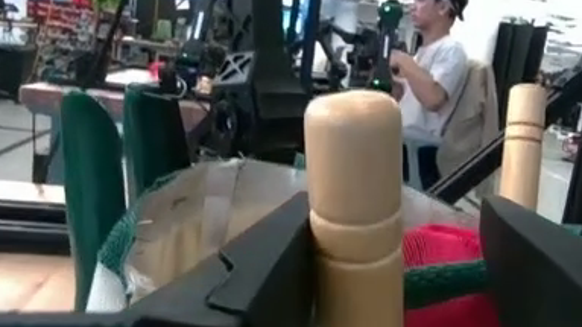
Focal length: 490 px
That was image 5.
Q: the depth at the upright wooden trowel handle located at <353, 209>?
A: 3.3 inches
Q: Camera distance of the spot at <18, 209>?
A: 19.6 inches
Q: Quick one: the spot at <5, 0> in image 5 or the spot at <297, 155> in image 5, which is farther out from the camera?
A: the spot at <5, 0> in image 5
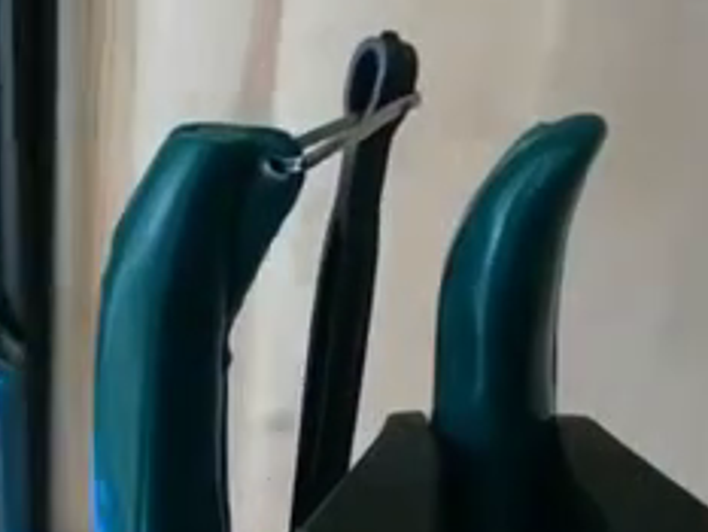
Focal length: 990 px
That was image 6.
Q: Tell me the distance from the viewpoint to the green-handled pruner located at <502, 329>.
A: 3.8 inches
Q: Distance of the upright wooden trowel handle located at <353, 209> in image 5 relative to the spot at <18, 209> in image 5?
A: 19.3 inches
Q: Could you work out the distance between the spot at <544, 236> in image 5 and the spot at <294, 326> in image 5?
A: 1.7 inches
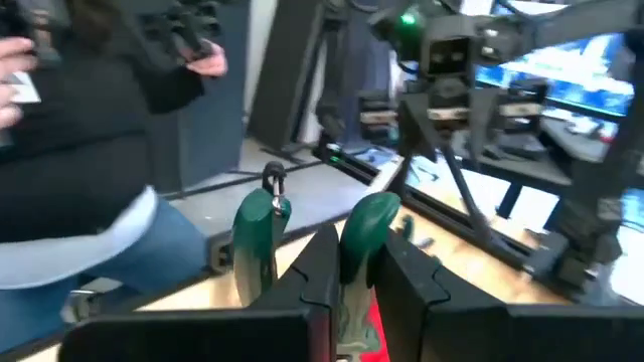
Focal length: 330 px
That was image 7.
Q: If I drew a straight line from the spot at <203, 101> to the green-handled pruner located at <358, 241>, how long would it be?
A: 86.1 inches
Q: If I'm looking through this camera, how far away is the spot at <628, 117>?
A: 17.7 inches
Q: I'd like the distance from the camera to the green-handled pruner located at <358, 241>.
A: 3.4 inches
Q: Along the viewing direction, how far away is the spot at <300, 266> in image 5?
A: 3.4 inches
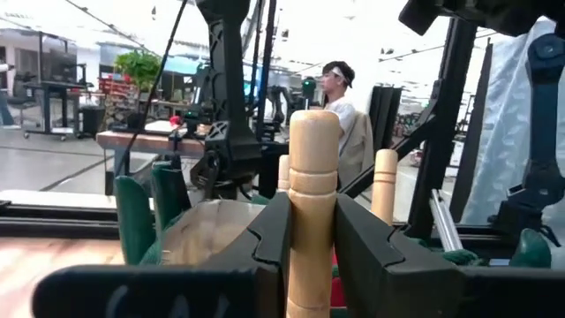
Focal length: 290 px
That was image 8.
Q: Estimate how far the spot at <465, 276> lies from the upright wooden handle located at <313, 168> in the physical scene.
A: 2.3 inches
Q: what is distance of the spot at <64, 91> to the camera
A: 155.8 inches
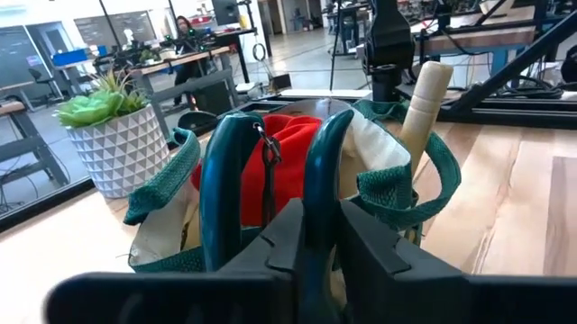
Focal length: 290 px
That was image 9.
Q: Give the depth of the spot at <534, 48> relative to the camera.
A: 15.8 inches
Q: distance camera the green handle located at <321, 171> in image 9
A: 3.8 inches
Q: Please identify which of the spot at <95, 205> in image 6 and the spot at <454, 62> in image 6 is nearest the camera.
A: the spot at <454, 62> in image 6
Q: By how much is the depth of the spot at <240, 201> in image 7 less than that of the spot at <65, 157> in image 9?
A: 40.7 inches
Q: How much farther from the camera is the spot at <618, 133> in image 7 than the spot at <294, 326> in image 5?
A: 15.0 inches
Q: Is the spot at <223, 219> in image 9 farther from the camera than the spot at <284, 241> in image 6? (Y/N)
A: N
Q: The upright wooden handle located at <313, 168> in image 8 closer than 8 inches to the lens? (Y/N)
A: Y
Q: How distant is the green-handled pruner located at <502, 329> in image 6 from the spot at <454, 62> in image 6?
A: 7.7 inches
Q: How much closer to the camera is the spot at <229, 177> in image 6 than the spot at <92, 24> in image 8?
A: 145.4 inches
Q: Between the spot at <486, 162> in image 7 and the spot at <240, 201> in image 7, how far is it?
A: 64.5 inches
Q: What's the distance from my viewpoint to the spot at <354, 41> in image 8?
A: 146.1 inches
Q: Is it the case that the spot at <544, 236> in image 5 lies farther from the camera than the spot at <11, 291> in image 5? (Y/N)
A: N
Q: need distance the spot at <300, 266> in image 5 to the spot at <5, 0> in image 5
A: 195.6 inches
